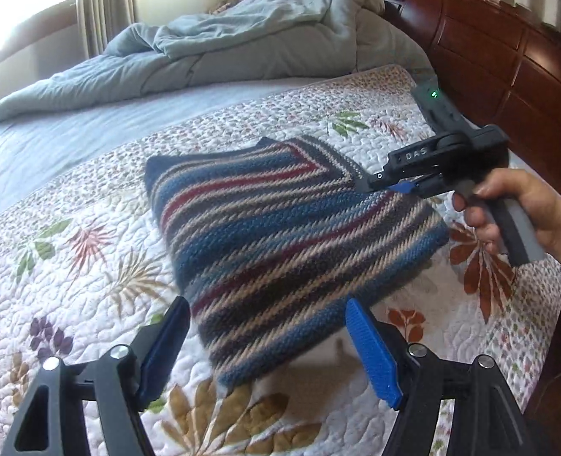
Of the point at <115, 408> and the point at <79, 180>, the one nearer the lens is the point at <115, 408>.
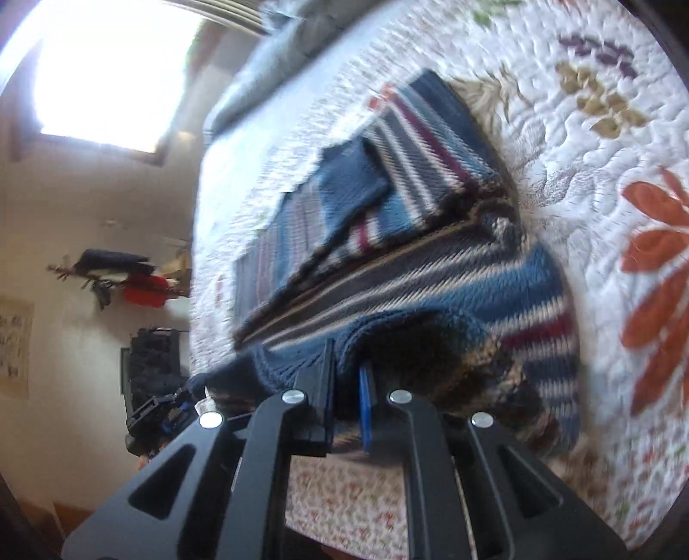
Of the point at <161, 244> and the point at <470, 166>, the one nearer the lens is the point at <470, 166>.
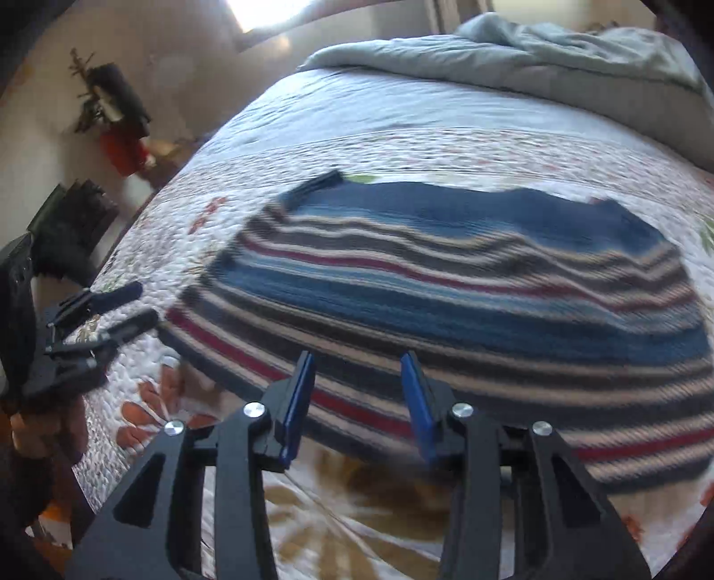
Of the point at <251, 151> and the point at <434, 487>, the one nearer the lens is the point at <434, 487>.
